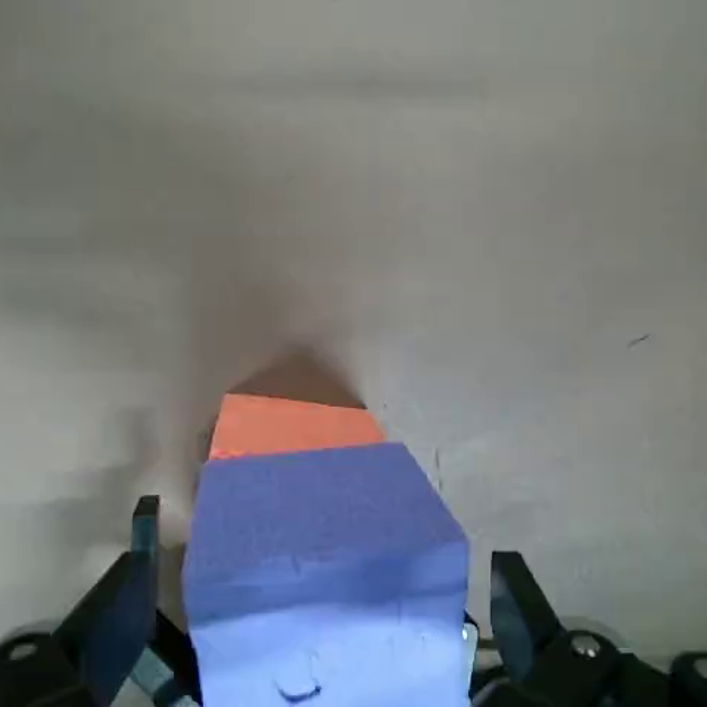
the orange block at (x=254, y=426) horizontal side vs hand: left
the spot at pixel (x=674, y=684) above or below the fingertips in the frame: below
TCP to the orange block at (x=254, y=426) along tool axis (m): 0.043
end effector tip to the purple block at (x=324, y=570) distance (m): 0.046
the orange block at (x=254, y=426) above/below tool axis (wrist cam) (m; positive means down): -0.026
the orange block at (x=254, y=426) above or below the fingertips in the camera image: above
